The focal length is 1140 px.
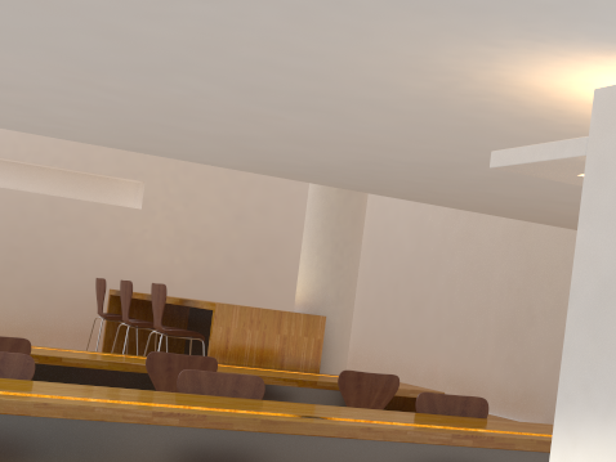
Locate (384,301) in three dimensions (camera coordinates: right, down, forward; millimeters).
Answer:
(733, 677, 10876)

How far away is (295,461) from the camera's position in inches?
161

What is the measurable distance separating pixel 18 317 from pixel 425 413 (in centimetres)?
606

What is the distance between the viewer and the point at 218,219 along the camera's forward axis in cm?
1111

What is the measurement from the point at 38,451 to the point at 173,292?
7.18m

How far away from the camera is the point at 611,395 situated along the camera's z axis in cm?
83

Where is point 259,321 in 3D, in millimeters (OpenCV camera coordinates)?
(-308, 583, 7385)

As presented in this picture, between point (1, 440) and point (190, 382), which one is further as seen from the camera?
point (190, 382)

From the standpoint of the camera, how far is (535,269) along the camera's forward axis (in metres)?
8.51

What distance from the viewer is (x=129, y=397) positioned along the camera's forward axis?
14.1ft

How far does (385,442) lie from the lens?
4.23m

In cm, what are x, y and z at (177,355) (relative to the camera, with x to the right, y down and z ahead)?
(-69, 66, 608)

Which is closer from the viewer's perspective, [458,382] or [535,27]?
[535,27]

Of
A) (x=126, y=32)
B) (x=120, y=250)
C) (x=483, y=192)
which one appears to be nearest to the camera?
(x=126, y=32)

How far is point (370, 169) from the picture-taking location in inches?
71.2

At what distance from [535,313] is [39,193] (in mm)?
4684

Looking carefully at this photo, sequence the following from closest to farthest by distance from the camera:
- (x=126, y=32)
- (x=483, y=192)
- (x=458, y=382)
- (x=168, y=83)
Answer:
(x=126, y=32), (x=168, y=83), (x=483, y=192), (x=458, y=382)

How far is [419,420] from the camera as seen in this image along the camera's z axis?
186 inches

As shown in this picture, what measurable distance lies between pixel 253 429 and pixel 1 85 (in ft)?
8.84

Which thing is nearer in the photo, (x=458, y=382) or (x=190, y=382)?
(x=190, y=382)

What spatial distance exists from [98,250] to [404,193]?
8.86m

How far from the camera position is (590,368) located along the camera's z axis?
0.86 meters

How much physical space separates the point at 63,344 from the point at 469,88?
386 inches
